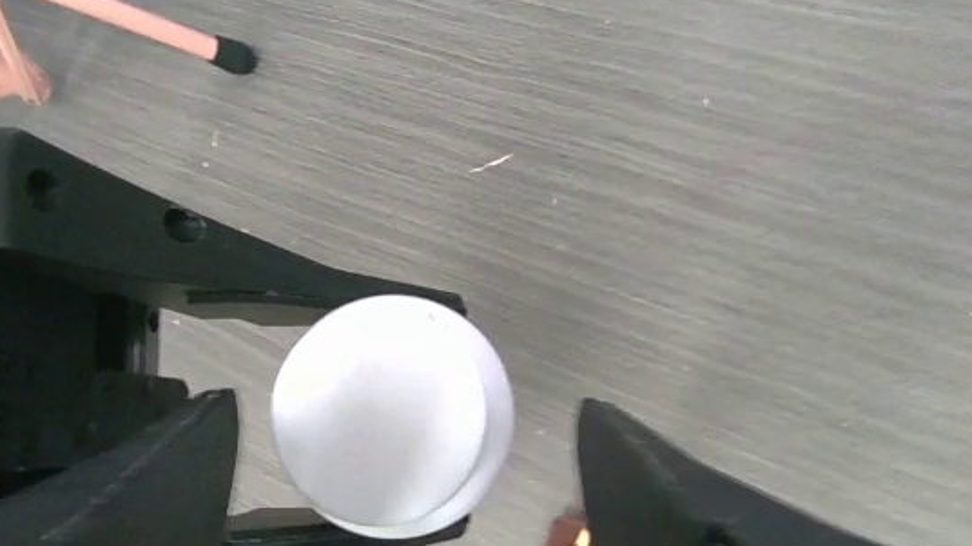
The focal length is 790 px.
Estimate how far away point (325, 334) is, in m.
0.14
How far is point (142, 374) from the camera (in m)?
0.20
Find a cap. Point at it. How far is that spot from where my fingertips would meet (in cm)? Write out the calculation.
Where the fingertips would meet: pixel (400, 416), depth ~ 14.9 cm
Cap: pixel (390, 416), depth ~ 13.8 cm
Ahead = object depth - fingertip depth = 13.8 - 14.9 = -1.1 cm
Right of the fingertips ~ -0.1 cm
Down from the fingertips ~ -0.1 cm
Distance = sqrt(ahead**2 + right**2 + down**2) = sqrt((-1.1)**2 + (-0.1)**2 + (-0.1)**2) = 1.1 cm
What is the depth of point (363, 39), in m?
0.47
